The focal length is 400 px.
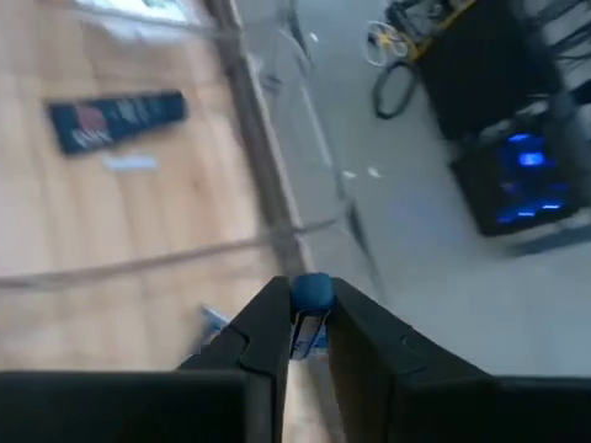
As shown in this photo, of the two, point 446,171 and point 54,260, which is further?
point 446,171

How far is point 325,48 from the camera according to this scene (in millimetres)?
2015

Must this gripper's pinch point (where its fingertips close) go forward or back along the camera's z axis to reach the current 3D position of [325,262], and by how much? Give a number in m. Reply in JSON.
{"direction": "forward", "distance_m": 0.200}

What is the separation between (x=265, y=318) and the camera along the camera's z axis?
0.077 m

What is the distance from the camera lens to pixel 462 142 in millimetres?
2361

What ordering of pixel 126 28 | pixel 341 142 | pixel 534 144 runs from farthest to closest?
pixel 534 144, pixel 341 142, pixel 126 28

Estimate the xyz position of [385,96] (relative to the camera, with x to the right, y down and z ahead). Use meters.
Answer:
(0.475, -0.660, 2.131)

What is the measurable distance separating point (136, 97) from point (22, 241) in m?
0.141

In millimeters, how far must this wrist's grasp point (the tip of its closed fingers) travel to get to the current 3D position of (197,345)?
230

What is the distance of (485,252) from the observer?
7.402ft

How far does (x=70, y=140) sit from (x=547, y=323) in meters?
2.756

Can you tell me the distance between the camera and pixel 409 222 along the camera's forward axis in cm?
195.0

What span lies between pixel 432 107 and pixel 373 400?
2532mm

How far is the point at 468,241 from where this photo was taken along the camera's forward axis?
2195mm

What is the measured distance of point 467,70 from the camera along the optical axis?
2.166 metres

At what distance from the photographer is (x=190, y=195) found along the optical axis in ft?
1.135

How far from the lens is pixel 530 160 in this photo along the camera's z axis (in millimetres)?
2081

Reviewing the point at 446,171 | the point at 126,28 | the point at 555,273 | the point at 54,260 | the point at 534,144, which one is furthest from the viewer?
the point at 555,273

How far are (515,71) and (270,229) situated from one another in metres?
2.130

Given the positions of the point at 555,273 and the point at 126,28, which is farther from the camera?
the point at 555,273

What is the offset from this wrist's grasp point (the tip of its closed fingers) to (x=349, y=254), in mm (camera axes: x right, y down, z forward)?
(35, 6, 198)

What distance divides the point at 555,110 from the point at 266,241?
7.339 feet

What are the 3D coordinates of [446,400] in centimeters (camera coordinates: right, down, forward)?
(1.7, 2.0, 4.5)

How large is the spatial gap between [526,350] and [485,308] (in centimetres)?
37.2

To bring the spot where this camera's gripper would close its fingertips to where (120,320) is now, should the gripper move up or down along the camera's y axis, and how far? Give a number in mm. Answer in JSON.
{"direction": "down", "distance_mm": 53}

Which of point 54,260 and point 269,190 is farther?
point 269,190

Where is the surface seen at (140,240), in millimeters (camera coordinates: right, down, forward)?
(-122, 15, 309)
